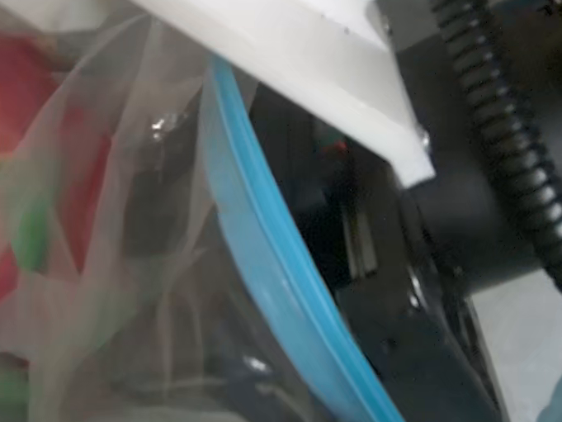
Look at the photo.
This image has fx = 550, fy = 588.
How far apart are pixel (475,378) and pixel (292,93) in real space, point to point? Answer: Somewhere around 6.1 centimetres.
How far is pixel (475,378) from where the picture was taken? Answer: The camera is 10.5 centimetres from pixel (475,378).
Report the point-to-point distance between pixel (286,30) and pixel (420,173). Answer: It's about 3.6 centimetres.
